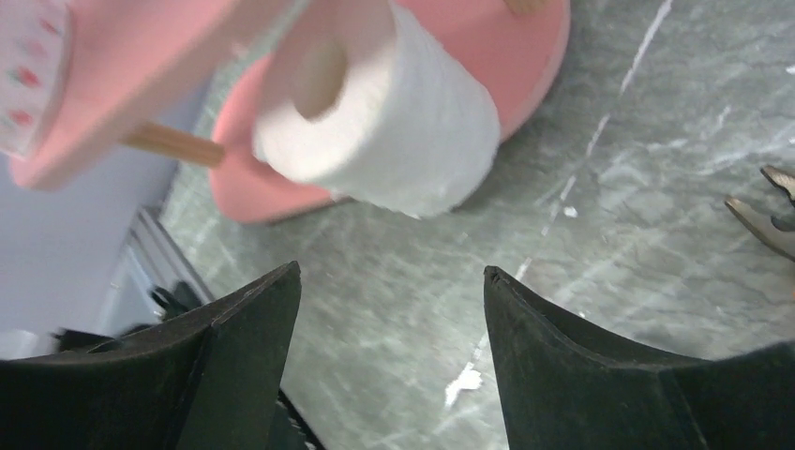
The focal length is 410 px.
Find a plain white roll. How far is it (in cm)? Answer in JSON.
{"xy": [376, 127], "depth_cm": 17.7}
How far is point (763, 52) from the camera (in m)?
0.203
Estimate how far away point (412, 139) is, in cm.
19.3
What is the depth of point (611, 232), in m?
0.231
